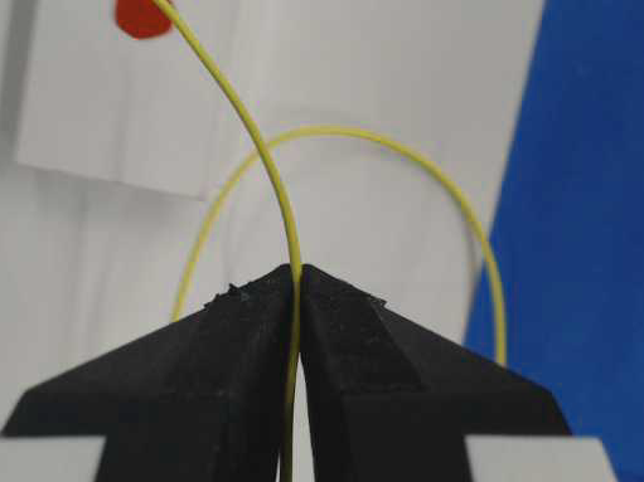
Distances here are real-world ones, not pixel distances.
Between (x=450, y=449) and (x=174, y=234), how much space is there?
189 mm

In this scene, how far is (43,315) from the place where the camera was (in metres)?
0.25

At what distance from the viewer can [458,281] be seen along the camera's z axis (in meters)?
0.26

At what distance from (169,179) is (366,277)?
0.235ft

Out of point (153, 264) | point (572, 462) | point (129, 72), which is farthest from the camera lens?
point (153, 264)

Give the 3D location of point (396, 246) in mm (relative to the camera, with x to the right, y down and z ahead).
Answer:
(24, 2, 257)

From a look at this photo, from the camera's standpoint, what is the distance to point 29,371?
252mm

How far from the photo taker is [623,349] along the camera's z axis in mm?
272

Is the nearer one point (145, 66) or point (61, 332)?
point (145, 66)

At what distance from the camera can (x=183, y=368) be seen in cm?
8.5

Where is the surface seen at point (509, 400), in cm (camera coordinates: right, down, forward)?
(1.8, 1.5, 7.6)

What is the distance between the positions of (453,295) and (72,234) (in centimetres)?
12.3

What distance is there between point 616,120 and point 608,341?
7.3 cm

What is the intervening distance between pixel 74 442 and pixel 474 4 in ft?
0.69

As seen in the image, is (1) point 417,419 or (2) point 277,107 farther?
(2) point 277,107

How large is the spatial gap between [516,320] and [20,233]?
0.16 metres

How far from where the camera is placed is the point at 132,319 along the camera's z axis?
25.2 centimetres

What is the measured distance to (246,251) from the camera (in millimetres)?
253

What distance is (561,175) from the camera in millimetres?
260

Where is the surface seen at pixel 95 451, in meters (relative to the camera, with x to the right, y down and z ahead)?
(-0.019, 0.018, 0.067)

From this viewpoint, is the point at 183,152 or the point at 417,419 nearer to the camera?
the point at 417,419

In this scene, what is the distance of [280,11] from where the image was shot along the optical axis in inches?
9.52

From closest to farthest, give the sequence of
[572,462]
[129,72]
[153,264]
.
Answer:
[572,462] → [129,72] → [153,264]
